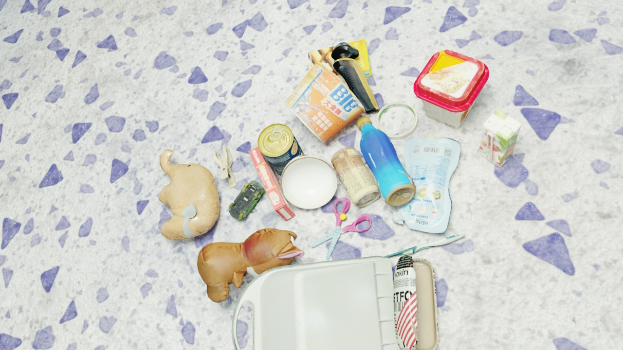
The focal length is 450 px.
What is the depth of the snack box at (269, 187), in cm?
93.4
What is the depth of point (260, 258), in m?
0.792
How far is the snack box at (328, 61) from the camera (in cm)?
103.3
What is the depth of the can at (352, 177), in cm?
89.8
